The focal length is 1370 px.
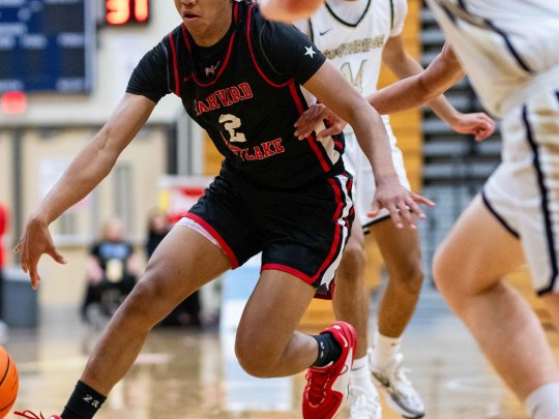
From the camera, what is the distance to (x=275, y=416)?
6.65m

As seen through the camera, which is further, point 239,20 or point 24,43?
point 24,43

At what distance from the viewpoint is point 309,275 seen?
4808mm

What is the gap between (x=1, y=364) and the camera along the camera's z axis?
492cm

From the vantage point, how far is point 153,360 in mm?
10712

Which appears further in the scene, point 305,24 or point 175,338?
point 175,338

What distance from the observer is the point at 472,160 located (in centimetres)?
1828

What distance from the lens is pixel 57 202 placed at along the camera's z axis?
14.4 feet

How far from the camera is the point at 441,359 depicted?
10.1 m

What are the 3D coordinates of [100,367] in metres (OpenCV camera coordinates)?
(-0.62, 0.55, 4.71)

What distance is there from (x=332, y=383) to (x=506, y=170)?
1958 mm

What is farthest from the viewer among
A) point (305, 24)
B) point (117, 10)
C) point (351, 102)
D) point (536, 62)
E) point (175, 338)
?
point (117, 10)

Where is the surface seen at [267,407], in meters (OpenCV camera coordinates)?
(-0.06, 1.02, 7.10)

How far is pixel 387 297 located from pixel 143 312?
1687 mm

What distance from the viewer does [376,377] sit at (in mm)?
6110

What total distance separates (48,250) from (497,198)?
68.9 inches

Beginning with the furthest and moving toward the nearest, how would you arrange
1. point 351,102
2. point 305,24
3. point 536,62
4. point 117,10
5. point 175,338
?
point 117,10 → point 175,338 → point 305,24 → point 351,102 → point 536,62

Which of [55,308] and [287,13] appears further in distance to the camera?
[55,308]

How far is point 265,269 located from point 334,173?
0.44 meters

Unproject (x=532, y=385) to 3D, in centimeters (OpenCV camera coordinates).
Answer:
(63, 44, 346)

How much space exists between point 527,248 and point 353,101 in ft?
3.95

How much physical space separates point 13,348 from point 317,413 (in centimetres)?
819

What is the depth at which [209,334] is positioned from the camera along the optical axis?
573 inches
